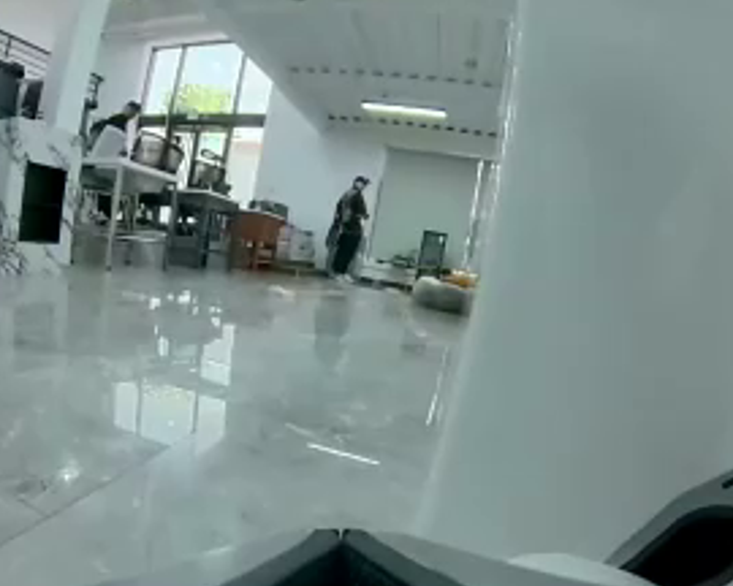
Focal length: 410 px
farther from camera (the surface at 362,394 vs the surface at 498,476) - The surface at 362,394
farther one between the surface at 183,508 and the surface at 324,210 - The surface at 324,210
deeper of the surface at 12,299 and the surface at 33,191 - The surface at 33,191
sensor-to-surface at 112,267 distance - 277.3 centimetres
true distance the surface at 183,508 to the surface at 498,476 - 33.1 centimetres
